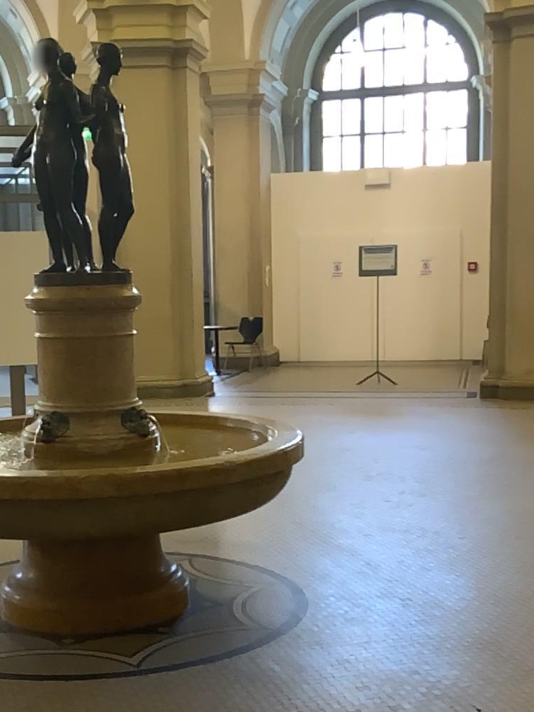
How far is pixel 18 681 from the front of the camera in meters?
4.14

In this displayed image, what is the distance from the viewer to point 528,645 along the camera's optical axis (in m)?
4.48

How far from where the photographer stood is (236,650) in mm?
4508

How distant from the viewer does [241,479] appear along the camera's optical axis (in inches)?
182

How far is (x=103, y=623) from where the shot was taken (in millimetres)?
4693

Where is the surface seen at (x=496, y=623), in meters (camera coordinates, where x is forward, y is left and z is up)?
(4.73, -0.96, -1.12)

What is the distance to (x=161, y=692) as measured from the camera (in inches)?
160

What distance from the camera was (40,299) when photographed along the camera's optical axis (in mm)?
4878

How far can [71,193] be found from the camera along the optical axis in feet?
16.1

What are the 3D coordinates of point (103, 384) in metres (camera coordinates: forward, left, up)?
(4.92, 0.72, -0.12)

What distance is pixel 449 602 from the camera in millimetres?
5002

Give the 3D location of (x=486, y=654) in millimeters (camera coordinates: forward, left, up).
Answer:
(4379, -847, -1159)
